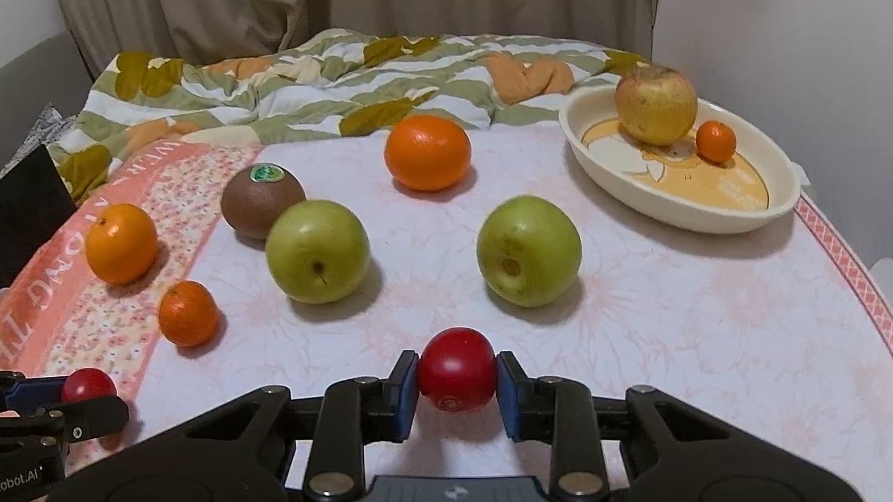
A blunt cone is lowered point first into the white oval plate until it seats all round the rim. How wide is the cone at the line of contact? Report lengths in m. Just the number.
0.182
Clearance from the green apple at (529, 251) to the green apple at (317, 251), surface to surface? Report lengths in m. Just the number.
0.054
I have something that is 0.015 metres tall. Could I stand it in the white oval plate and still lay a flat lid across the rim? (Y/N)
Y.
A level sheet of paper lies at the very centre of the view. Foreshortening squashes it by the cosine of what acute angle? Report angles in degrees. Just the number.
47
